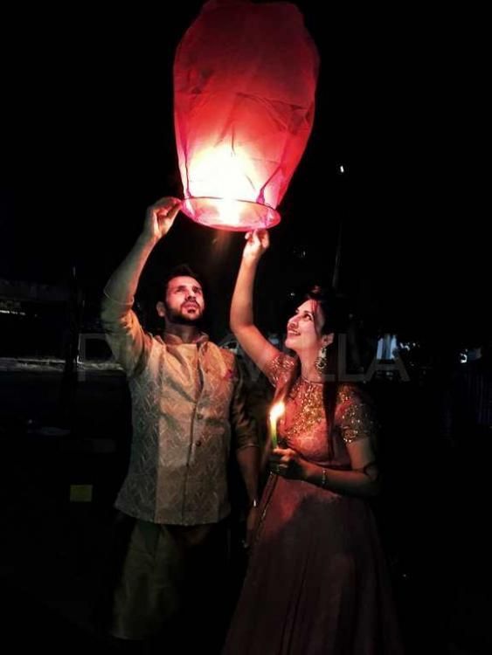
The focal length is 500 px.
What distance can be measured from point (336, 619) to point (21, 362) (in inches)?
1145

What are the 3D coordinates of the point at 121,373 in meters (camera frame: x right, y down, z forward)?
(-6.37, 2.34, 25.28)

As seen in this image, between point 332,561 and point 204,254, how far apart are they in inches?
179

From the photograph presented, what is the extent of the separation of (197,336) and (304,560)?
1.41 meters

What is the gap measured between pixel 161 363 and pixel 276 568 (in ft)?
4.21

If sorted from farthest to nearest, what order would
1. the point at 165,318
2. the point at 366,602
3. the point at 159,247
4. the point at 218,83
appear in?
the point at 159,247 > the point at 165,318 > the point at 366,602 > the point at 218,83

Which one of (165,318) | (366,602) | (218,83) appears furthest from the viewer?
(165,318)

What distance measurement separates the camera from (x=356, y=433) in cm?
254

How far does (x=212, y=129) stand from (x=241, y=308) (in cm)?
137

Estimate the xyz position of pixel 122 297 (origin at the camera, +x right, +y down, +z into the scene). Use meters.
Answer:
(-0.63, -0.16, 2.55)

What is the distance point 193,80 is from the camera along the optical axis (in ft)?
6.62

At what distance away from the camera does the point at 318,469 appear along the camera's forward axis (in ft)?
7.99

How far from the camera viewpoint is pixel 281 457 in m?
2.28

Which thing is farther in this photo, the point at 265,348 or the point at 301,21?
the point at 265,348

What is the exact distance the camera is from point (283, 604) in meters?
2.57

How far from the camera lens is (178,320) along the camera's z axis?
2.99 metres

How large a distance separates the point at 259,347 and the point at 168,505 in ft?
3.53

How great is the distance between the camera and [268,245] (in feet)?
10.0

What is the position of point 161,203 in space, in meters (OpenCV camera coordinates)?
(-0.42, -0.62, 2.47)

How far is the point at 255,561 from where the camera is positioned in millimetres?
2719

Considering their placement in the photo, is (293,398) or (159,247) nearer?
(293,398)

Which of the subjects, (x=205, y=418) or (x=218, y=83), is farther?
(x=205, y=418)

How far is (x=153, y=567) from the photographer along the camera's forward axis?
2736 millimetres
